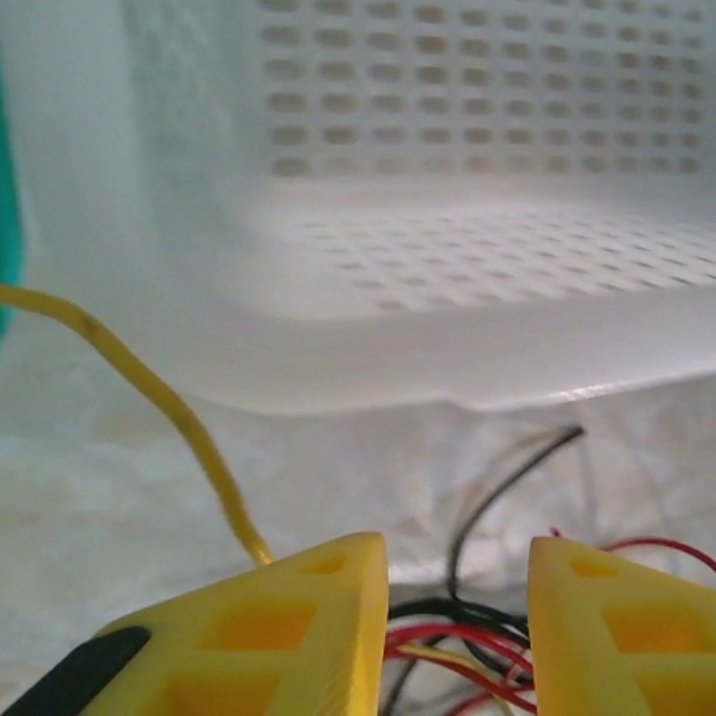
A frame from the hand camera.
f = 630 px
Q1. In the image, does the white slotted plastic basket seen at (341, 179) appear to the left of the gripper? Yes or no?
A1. yes

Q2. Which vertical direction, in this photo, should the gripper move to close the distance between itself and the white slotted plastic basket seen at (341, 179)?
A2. up

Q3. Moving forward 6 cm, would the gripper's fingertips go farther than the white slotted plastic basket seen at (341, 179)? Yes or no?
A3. no

